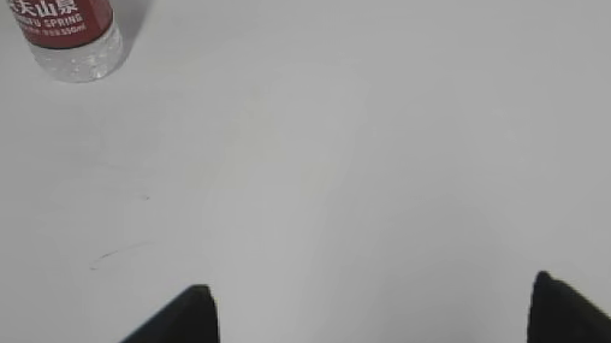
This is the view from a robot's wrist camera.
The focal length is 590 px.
up or down in the cam view to aim at the bottle near (60, 10)

Up.

Along the approach direction, how far must the gripper still advance to reach the bottle near (60, 10)?

284 millimetres.

Which way to the bottle near (60, 10) from the tool tip, left or right?

Left.

